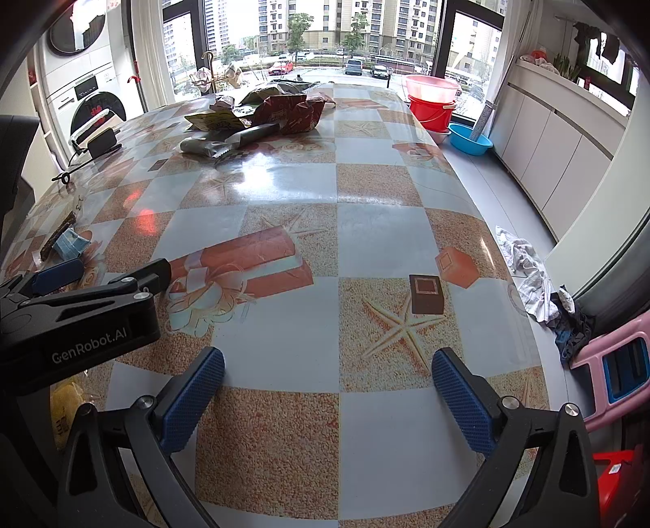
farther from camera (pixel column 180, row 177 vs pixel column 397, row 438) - Pixel column 180, row 177
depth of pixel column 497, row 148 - 1300 mm
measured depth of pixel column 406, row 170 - 205 mm
